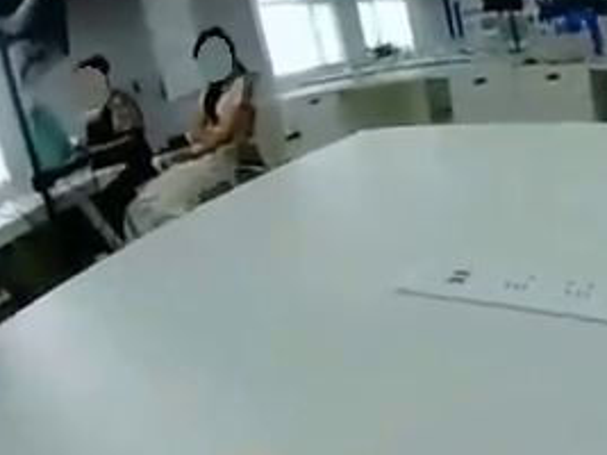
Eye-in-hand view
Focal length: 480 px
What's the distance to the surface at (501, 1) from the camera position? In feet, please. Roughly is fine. 15 ft
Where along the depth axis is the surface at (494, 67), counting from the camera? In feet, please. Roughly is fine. 7 ft
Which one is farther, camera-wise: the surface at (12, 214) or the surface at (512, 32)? the surface at (512, 32)
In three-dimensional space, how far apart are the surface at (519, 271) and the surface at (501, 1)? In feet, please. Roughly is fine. 18 ft
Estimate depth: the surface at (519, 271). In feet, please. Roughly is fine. 1 ft
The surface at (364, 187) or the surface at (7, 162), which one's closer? the surface at (364, 187)
